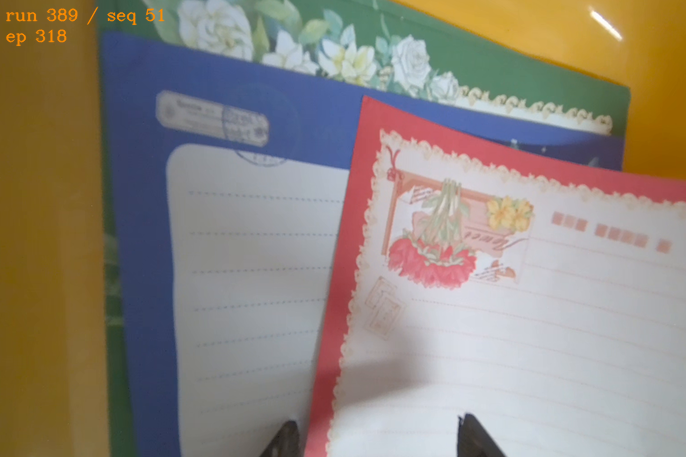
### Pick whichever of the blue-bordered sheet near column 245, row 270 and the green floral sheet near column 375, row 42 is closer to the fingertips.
blue-bordered sheet

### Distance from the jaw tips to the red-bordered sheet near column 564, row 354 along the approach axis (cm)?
2.0

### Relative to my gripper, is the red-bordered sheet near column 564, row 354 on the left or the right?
right

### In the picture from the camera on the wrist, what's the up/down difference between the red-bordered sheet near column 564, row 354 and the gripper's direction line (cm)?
1.0 up

